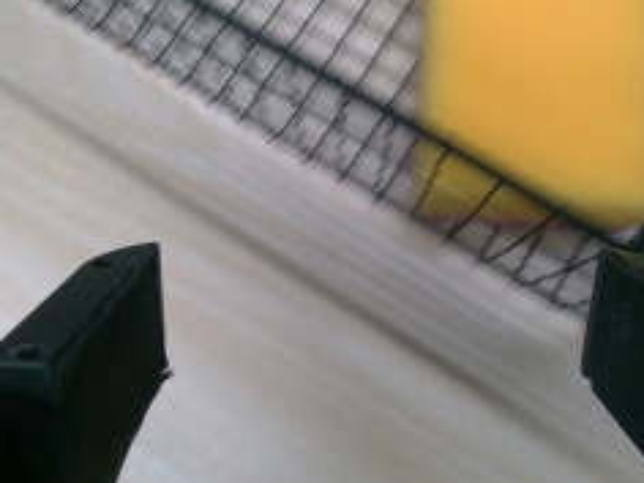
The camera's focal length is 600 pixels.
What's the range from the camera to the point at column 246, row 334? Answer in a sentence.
The point at column 246, row 334 is at a depth of 19.0 cm.

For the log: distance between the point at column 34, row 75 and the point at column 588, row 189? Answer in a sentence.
Taking depth into account, the point at column 34, row 75 and the point at column 588, row 189 are 18.8 cm apart.

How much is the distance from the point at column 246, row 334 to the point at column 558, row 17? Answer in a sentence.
Measured point to point, the point at column 246, row 334 and the point at column 558, row 17 are 13.4 cm apart.

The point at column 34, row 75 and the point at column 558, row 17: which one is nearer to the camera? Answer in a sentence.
Between the point at column 34, row 75 and the point at column 558, row 17, the one more in the foreground is the point at column 558, row 17.

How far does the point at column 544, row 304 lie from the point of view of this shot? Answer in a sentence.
Seen from the camera, the point at column 544, row 304 lies at a depth of 18.9 cm.

